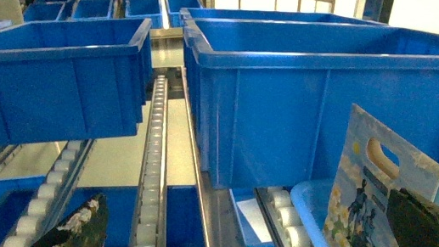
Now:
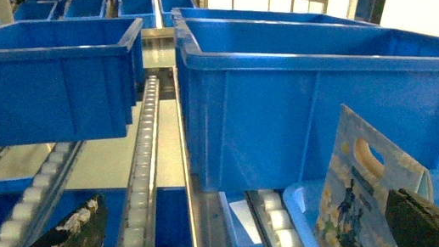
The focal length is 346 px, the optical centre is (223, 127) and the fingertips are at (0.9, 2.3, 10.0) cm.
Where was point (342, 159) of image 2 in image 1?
[353, 158]
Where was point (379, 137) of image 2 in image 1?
[393, 137]
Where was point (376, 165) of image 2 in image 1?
[389, 165]
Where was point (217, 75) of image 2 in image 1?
[229, 74]
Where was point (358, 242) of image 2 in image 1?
[371, 243]
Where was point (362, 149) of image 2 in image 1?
[374, 149]
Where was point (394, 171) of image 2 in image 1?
[411, 171]
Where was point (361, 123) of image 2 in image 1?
[374, 123]
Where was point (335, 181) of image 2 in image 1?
[345, 181]
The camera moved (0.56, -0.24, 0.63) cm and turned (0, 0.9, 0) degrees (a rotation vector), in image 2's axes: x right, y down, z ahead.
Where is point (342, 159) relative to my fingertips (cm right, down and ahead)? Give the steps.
Same point in image 1: (353, 158)
Lens distortion: small
Without the rotation = (353, 158) rotated by (0, -0.9, 0) degrees = (347, 158)
Disparity in x = 347 - 342 = 5 px, too small to triangulate
Depth ~ 31.0 cm
Right of the camera = (x - centre x) * depth / focal length = (342 - 223) * 31.0 / 346 = 10.7 cm
Down from the camera = (y - centre y) * depth / focal length = (159 - 127) * 31.0 / 346 = 2.9 cm
From the fingertips = (right, down, depth) - fingertips = (10.7, 2.9, 31.0) - (0.9, 2.3, 10.0) = (9.8, 0.6, 21.0) cm
Is that point where the fingertips would close? no
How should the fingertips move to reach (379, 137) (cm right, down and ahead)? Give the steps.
Same point in image 1: (393, 137)
Lens distortion: small
Without the rotation = (393, 137) rotated by (0, -0.9, 0) degrees = (386, 137)
Disparity in x = 386 - 379 = 7 px, too small to triangulate
Depth ~ 25.3 cm
Right of the camera = (x - centre x) * depth / focal length = (379 - 223) * 25.3 / 346 = 11.4 cm
Down from the camera = (y - centre y) * depth / focal length = (137 - 127) * 25.3 / 346 = 0.7 cm
From the fingertips = (right, down, depth) - fingertips = (11.4, 0.7, 25.3) - (0.9, 2.3, 10.0) = (10.5, -1.6, 15.3) cm
Is that point where the fingertips would close? no
